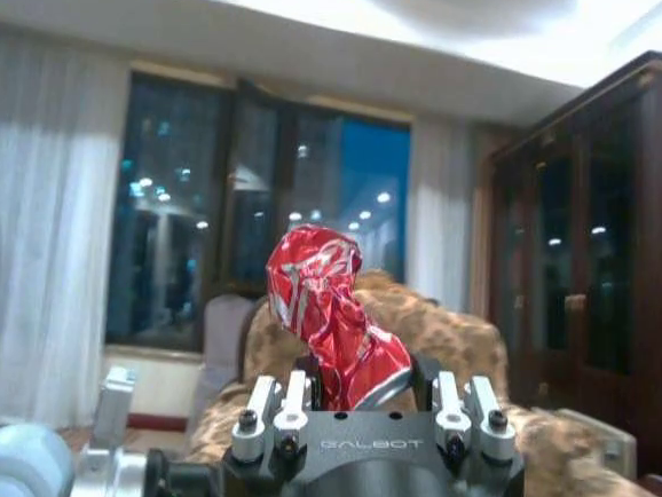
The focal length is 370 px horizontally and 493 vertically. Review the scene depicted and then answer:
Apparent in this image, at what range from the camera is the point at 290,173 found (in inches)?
123.98

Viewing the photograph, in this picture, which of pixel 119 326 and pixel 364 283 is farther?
pixel 119 326

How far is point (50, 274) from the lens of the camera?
2.73 m

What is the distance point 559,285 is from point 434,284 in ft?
3.61

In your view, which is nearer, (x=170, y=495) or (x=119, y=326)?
(x=170, y=495)

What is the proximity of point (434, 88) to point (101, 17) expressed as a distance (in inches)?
94.35

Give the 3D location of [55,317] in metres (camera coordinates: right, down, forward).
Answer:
(-1.982, 0.374, 2.709)

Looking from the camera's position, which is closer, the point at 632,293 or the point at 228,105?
the point at 632,293

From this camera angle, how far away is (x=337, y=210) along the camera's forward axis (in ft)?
10.51

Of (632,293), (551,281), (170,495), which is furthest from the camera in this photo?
(551,281)

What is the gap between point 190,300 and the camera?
2.95m

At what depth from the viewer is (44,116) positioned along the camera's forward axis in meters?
2.80

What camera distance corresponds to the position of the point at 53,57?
9.299 feet

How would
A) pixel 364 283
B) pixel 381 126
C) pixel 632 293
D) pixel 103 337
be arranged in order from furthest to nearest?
pixel 381 126
pixel 103 337
pixel 632 293
pixel 364 283

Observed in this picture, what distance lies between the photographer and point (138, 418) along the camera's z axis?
278.0cm

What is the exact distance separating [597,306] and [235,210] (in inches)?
100.33

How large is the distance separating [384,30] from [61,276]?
8.638 feet

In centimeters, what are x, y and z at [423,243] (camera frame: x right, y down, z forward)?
(83.3, -3.5, 333.2)

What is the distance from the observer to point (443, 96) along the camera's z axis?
295.3 centimetres

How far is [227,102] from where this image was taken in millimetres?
3088

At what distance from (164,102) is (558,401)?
326.6cm

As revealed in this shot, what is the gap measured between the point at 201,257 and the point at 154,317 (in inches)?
19.28

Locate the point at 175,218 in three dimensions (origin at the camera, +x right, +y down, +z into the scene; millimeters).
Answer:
(-1225, -180, 2967)
